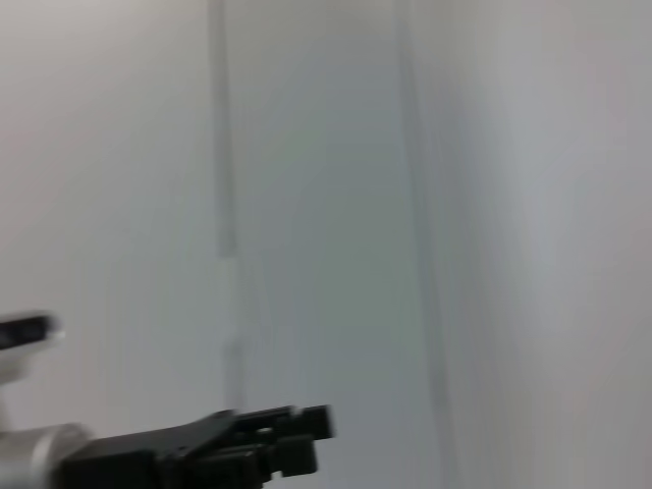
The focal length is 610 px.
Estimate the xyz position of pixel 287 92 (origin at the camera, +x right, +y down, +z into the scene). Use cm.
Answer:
(-6.5, -22.1, 88.9)

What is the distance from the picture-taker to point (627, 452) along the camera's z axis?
53.9cm

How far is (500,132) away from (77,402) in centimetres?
64.6

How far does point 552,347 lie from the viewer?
23.38 inches

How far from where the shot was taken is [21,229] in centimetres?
82.4

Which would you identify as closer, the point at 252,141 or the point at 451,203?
the point at 451,203

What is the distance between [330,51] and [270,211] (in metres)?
0.240

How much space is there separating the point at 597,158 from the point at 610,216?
5.5cm

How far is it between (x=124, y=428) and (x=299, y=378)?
10.11 inches

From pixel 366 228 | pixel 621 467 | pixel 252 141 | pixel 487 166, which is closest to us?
pixel 621 467

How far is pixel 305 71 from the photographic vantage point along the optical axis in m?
0.861

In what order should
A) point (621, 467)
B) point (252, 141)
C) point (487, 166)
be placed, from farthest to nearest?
point (252, 141), point (487, 166), point (621, 467)

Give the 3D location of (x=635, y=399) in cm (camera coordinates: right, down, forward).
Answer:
(25.9, 13.2, 53.4)

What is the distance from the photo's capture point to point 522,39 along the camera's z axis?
0.627m

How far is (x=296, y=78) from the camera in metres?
0.874

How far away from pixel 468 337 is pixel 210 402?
448mm

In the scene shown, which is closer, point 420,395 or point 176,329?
point 420,395

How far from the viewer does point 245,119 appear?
95.0 centimetres

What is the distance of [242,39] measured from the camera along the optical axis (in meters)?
0.942

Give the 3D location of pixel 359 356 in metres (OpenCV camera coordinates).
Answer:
(0.034, 0.143, 0.798)

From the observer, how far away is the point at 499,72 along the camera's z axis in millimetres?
645

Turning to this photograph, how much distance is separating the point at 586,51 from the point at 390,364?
0.404m
